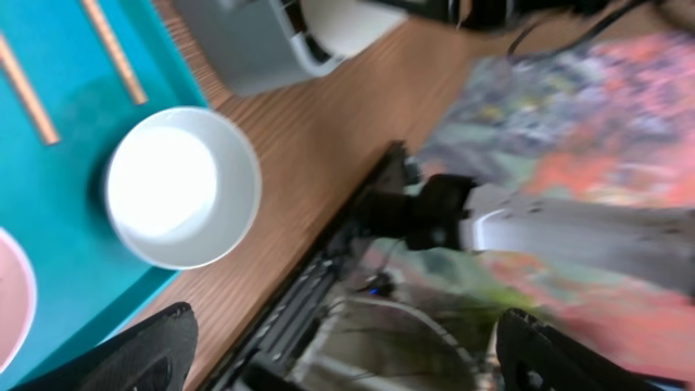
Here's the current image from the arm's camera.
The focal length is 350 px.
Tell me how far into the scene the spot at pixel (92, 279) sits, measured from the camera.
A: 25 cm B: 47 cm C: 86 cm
A
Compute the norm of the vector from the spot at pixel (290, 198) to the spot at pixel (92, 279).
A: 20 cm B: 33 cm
A
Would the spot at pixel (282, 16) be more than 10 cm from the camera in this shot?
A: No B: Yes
B
